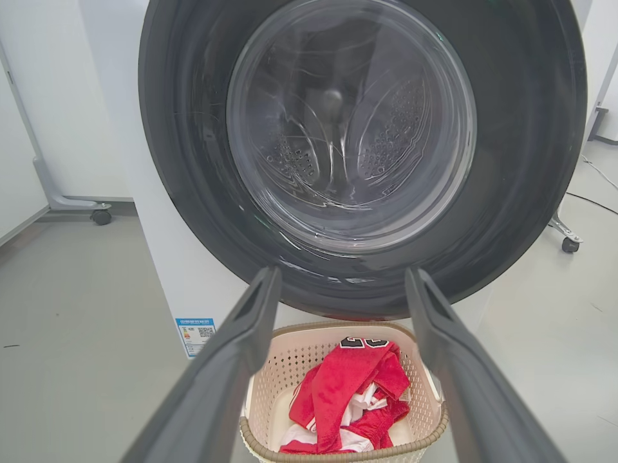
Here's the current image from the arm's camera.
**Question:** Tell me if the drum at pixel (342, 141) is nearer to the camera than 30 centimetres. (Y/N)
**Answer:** N.

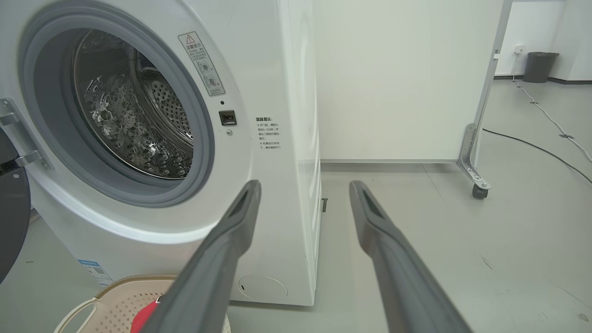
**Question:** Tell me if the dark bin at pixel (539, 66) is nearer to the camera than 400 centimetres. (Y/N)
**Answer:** Y.

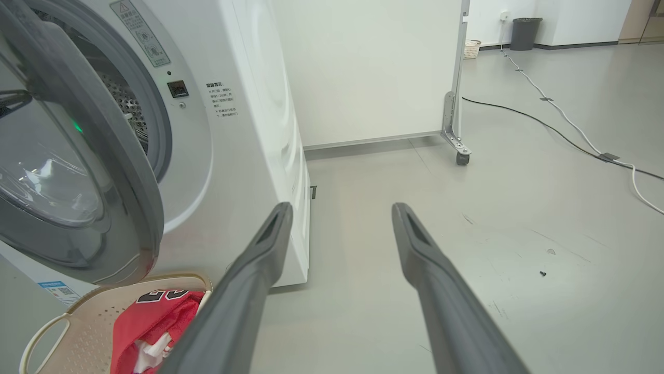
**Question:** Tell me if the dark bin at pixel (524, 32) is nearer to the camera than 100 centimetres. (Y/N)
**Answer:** N.

